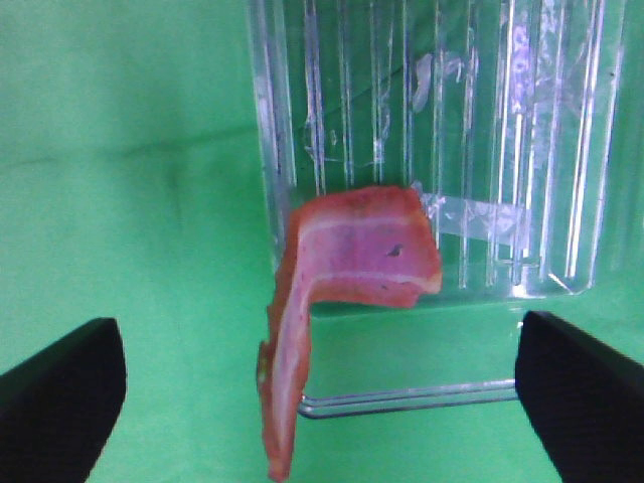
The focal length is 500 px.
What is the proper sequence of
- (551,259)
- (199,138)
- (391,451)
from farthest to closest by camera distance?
(391,451) → (551,259) → (199,138)

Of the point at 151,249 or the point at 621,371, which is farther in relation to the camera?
the point at 151,249

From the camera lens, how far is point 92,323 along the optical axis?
0.112 m

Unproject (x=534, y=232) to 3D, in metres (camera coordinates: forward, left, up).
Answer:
(0.196, -0.084, -0.005)

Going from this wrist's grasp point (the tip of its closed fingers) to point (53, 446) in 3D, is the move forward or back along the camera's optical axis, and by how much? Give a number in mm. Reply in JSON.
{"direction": "back", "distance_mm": 29}

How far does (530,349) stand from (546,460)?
158mm

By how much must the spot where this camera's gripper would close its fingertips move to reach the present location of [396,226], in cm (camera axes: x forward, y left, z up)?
(6.5, -2.9, 2.9)

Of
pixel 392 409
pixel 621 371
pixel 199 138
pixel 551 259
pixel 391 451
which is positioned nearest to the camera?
pixel 621 371

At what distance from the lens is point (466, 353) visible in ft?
0.602

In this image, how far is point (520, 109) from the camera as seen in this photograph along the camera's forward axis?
18.1 cm

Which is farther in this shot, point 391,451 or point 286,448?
point 391,451

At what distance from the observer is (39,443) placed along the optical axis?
0.284ft

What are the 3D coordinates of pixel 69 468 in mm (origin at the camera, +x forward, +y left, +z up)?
(97, 48, -48)

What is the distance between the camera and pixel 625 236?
200 millimetres

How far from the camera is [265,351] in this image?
4.12 inches

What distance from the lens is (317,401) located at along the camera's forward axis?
6.19 inches

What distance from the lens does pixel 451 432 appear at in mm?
227

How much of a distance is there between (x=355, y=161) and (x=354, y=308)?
0.060m

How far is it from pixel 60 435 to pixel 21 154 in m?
0.118

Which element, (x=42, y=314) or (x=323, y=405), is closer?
(x=323, y=405)

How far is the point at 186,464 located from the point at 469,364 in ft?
0.444

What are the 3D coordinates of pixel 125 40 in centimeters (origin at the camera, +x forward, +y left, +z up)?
(16.6, 6.5, 5.9)

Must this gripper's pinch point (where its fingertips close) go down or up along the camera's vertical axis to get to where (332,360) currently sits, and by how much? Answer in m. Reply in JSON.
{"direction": "down", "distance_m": 0.020}

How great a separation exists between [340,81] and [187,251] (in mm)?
86

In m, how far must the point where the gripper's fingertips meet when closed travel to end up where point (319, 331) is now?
0.084

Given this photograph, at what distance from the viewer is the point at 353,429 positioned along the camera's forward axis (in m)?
0.223

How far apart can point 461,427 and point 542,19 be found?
0.564ft
